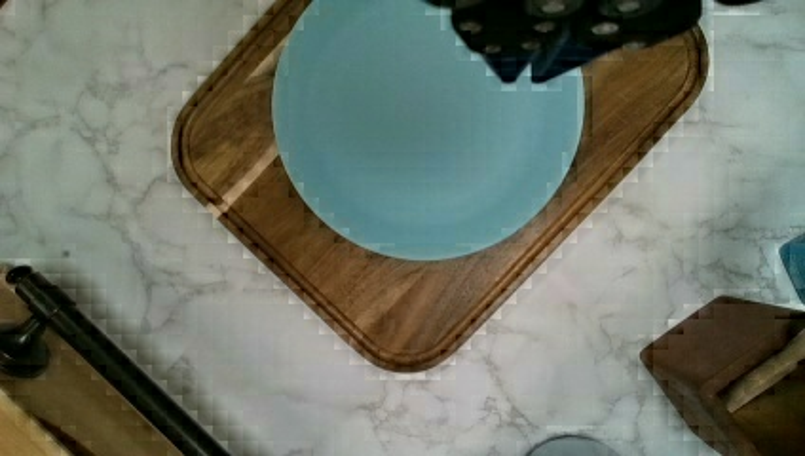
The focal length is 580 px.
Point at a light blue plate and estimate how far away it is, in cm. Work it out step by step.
Pixel: (428, 151)
Endpoints: (278, 71), (549, 196)
Size in pixels = √((549 − 278)² + (196 − 71)²) = 298 px
Physical size ≈ 24.4 cm
Distance = focal length × physical size ÷ size in pixels = 580 × 24.4 ÷ 298 = 47.5 cm
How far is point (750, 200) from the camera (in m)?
0.491
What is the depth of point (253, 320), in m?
0.517
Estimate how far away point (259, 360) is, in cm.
51.7
